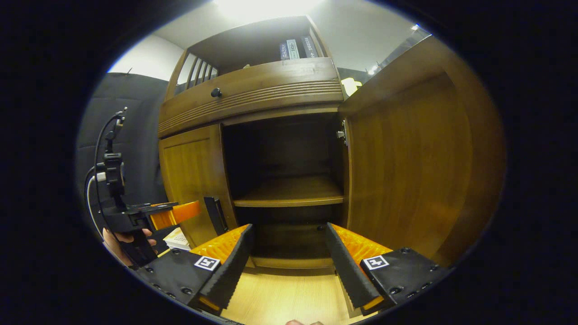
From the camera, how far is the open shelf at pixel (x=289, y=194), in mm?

Approximately 407 millimeters.

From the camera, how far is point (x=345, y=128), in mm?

Approximately 254 millimeters.

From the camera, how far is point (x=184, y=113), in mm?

Approximately 307 millimeters.

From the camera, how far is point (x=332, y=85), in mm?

Approximately 262 millimeters.

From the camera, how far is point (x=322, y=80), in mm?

Approximately 263 millimeters.

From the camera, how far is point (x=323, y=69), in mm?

Approximately 258 millimeters.

